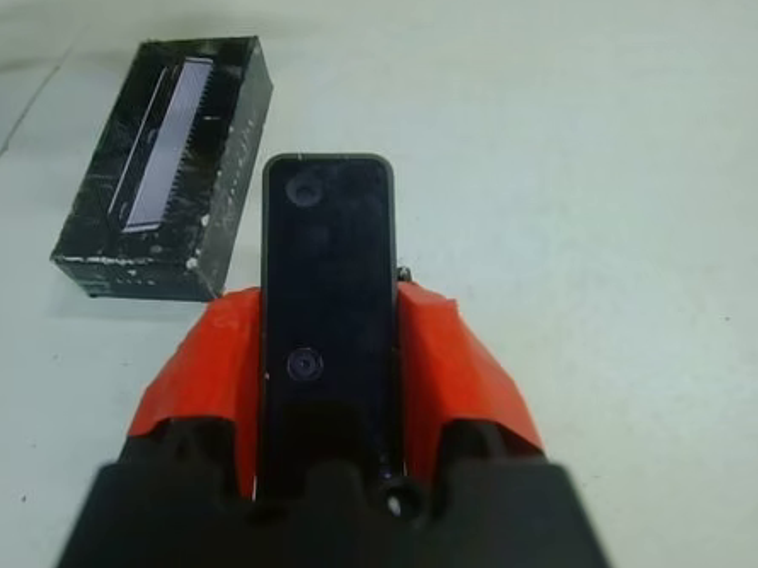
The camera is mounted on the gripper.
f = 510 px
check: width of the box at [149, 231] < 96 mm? yes
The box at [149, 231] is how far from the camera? Depth: 168 mm.
